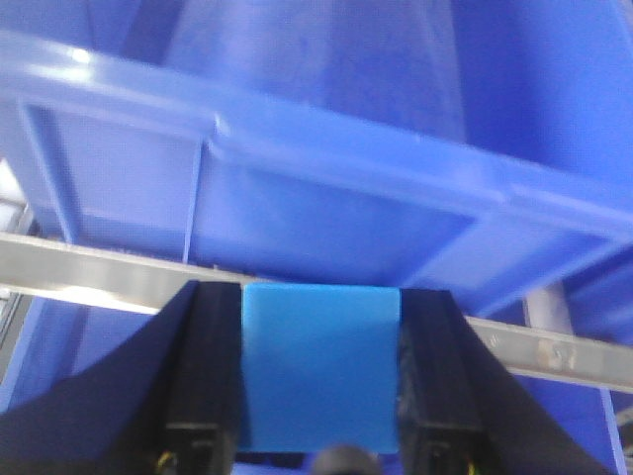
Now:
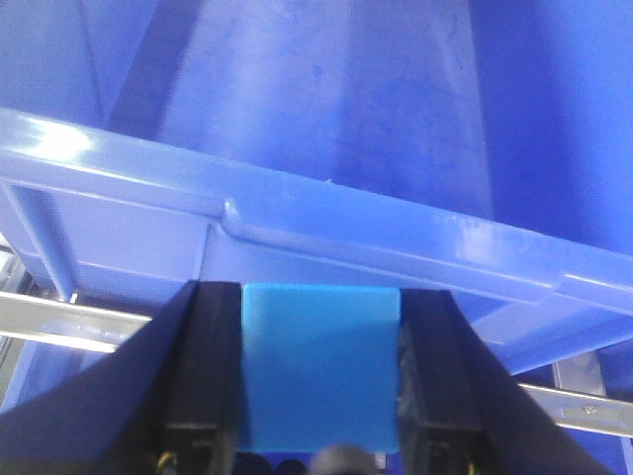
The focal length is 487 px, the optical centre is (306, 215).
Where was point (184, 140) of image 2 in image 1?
hidden
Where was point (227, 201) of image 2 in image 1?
[218, 116]
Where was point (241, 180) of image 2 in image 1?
[229, 100]
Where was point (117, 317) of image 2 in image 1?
[120, 261]
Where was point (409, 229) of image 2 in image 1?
[379, 144]
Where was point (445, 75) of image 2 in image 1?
[425, 45]
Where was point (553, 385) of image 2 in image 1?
[523, 322]
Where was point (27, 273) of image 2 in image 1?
[35, 220]
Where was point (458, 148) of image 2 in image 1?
[437, 112]
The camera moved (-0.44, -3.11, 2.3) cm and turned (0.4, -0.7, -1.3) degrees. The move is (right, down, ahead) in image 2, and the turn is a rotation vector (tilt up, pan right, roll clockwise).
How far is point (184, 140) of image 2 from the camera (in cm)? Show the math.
In image 1: hidden, so can't triangulate
Estimated depth: about 36.7 cm
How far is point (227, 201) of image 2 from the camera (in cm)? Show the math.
In image 1: (218, 116)
Lens distortion: small
Corrected for the turn = (218, 116) rotated by (-0.4, 0.7, 1.3) degrees = (226, 118)
Disparity in y = 118 - 201 = -83 px
Pixels from centre = 118 - 215 = -97 px
Depth = (focal length * move down - pixels from centre * move ahead) / disparity = (487 * (-3.11) - (-97) * 2.3) / (-83) = (-1514.57 - (-223.1)) / (-83) = -1291.47 / (-83) = 15.6 cm
